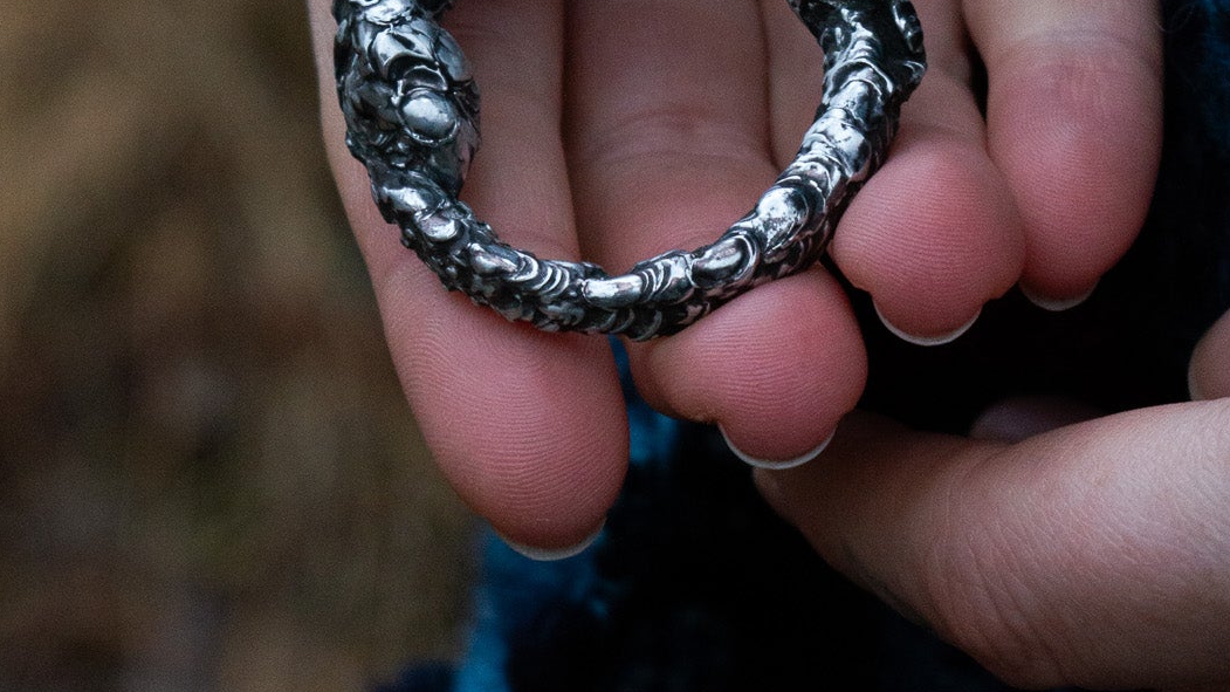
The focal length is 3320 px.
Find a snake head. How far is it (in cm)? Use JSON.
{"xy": [428, 100], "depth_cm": 35.7}
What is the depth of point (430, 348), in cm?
35.0
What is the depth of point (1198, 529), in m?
0.320
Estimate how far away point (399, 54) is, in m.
0.360
